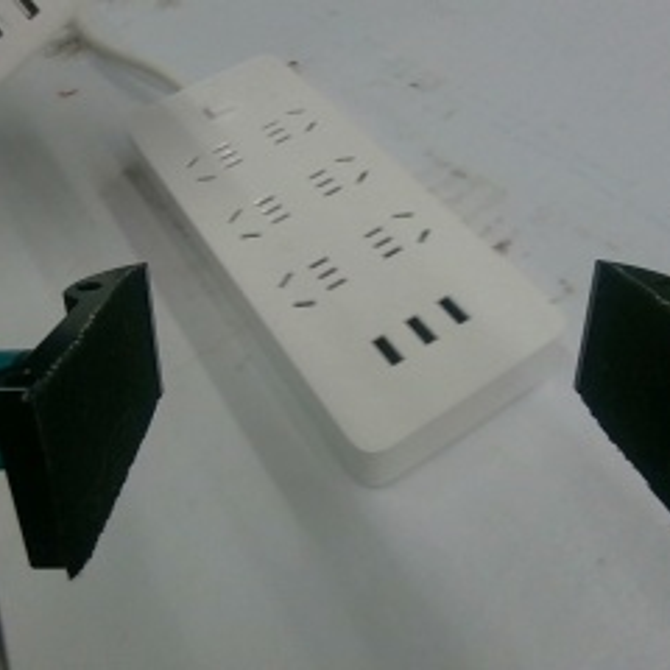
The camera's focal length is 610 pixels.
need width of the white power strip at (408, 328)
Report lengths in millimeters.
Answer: About 86 millimeters.
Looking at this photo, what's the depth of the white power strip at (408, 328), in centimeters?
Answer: About 21.0 centimeters.
